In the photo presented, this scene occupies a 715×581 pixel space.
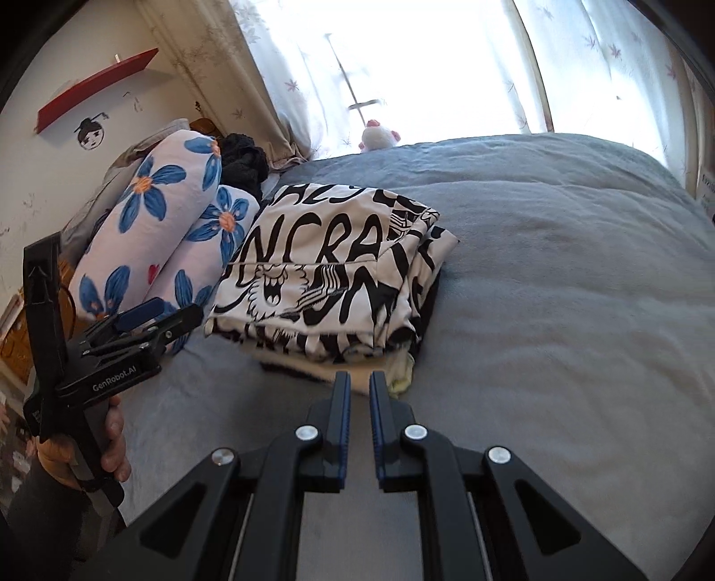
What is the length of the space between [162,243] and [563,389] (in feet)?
2.783

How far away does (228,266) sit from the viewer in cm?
41.6

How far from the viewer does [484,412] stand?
292 millimetres

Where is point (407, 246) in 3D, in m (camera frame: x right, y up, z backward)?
(0.062, 0.077, -0.337)

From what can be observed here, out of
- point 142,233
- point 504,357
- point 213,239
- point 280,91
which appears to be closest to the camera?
point 504,357

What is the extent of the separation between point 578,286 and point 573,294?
2.0cm

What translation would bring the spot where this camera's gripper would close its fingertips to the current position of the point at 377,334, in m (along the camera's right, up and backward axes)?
(0.019, 0.007, -0.165)

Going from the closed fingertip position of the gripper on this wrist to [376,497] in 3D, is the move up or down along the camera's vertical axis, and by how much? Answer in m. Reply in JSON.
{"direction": "down", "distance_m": 0.185}

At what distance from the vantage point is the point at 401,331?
0.973 feet

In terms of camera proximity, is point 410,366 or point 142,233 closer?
point 410,366

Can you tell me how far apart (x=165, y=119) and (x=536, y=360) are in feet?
5.700

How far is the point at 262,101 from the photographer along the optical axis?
0.902 metres

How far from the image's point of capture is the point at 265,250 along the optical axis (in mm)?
404

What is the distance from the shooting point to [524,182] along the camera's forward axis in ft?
1.745

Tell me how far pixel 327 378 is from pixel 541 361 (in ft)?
0.955

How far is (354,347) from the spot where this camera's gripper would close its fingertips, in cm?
16.8

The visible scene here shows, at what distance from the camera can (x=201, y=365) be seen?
543mm

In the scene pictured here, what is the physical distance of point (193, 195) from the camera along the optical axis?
60.4cm

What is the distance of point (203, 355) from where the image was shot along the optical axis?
1.843 ft

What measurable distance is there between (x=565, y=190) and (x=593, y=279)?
0.296 m

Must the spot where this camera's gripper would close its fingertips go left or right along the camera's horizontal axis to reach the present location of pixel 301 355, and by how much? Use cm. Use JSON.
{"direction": "left", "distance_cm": 7.9}

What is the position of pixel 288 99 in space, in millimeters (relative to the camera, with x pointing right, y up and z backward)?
(-302, 903, -912)

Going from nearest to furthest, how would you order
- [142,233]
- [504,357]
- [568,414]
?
[568,414], [504,357], [142,233]

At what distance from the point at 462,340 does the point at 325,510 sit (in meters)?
0.293

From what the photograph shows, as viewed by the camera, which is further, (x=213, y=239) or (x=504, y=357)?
(x=213, y=239)

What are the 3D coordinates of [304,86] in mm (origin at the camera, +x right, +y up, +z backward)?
(-235, 953, -883)

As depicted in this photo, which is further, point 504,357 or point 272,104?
point 272,104
